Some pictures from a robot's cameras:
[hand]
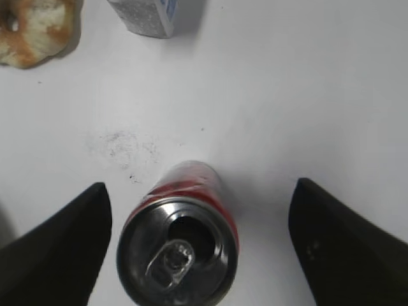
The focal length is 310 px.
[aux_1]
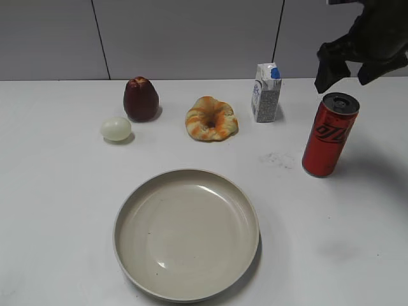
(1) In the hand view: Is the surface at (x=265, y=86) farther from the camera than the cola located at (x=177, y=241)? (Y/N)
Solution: Y
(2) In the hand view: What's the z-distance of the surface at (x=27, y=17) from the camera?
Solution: About 24.5 centimeters
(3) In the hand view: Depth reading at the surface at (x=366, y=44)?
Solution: About 27.0 centimeters
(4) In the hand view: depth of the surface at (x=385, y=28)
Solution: About 26.9 centimeters
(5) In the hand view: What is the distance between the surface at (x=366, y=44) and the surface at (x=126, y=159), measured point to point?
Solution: About 22.9 centimeters
